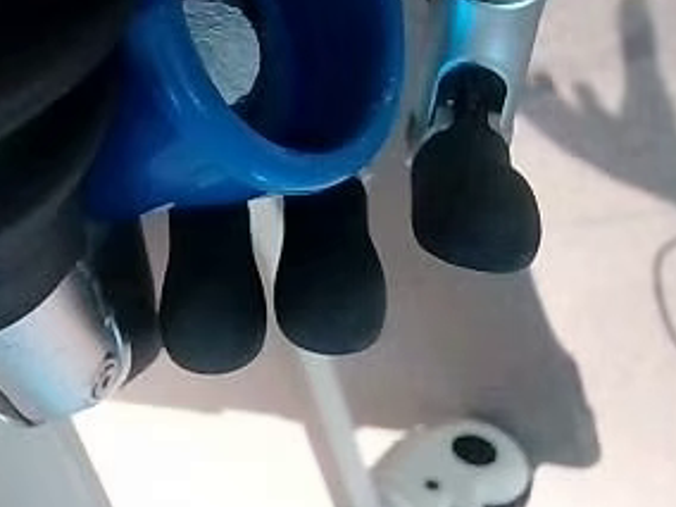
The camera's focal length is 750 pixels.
From where the camera stands, is the spot at pixel [653, 220] or the spot at pixel [362, 272] closer? spot at pixel [362, 272]
Which sits in front relative to the camera, the spot at pixel [84, 153] or the spot at pixel [239, 332]? spot at pixel [84, 153]
Between the spot at pixel [84, 153] and the spot at pixel [362, 272], how far is it (inches)? Digits only. 2.5
Hey, which is nearer the camera, the spot at pixel [522, 482] or the spot at pixel [629, 89]? spot at pixel [629, 89]
distance from camera to the spot at pixel [603, 246] (inches)? Digits only. 24.1
